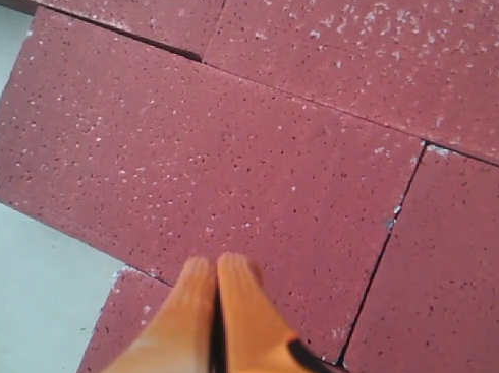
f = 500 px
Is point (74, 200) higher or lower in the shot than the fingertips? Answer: higher
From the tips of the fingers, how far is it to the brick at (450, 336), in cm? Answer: about 17 cm
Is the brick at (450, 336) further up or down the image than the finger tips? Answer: down
